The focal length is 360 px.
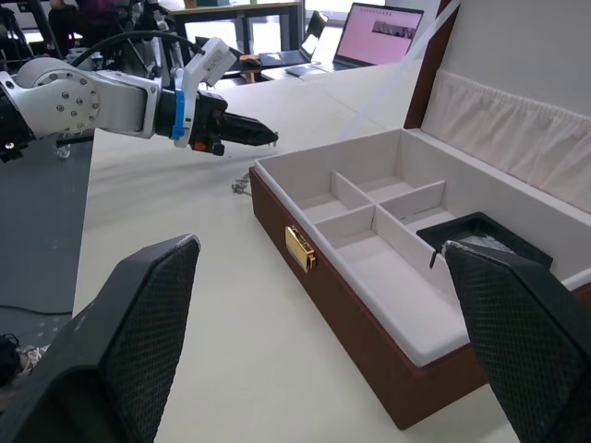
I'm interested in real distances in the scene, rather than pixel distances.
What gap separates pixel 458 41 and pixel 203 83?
0.827 ft

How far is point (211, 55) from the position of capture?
1.181ft

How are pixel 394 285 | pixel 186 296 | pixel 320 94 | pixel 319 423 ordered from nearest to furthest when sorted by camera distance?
pixel 186 296
pixel 319 423
pixel 394 285
pixel 320 94

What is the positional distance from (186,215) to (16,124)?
0.521 feet

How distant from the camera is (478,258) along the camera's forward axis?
8.4 cm

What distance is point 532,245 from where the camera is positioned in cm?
26.1

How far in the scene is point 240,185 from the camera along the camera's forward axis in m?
0.39

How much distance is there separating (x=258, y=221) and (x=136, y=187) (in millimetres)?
157

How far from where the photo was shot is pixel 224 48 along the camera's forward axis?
36.2 centimetres

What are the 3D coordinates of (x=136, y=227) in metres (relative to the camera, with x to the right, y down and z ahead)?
(-0.148, 0.004, 0.337)

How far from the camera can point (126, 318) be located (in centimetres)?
6.1

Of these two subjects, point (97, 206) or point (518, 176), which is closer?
point (518, 176)

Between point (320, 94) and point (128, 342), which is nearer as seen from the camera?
point (128, 342)

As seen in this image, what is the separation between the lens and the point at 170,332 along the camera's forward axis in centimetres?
7.9

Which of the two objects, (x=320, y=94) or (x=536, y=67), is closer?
(x=536, y=67)

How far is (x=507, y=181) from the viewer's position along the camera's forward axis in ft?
0.91

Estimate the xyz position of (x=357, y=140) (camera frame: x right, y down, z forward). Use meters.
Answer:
(0.063, -0.080, 0.349)

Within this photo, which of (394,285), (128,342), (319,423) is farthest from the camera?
(394,285)

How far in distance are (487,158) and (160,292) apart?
315 mm

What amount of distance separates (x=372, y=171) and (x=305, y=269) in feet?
0.57

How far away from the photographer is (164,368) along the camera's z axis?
3.02 inches

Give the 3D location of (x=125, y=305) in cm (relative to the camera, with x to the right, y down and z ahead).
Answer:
(-3.0, 1.5, 6.3)

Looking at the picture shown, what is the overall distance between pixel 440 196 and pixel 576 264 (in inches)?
4.65
